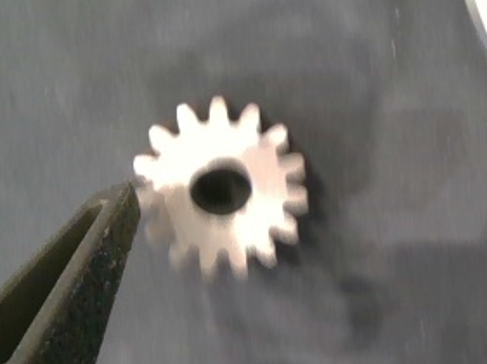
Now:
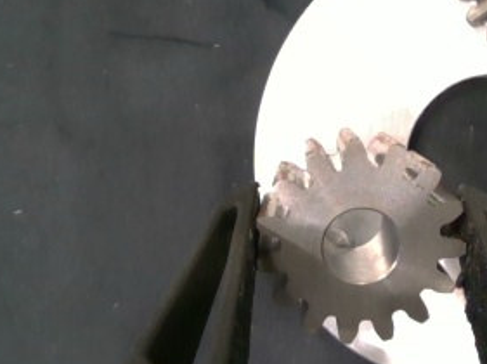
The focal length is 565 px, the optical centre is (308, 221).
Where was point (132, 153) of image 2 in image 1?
out of view
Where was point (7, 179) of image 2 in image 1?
out of view
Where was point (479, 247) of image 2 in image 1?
on the gripper
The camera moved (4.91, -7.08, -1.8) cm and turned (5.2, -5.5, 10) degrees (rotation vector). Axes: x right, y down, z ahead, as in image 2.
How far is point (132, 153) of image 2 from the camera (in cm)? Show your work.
Same point in image 1: out of view, so can't triangulate
Depth by eye ≈ 16.9 cm
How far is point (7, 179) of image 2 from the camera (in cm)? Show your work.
Same point in image 1: out of view, so can't triangulate
Depth by eye ≈ 16.8 cm
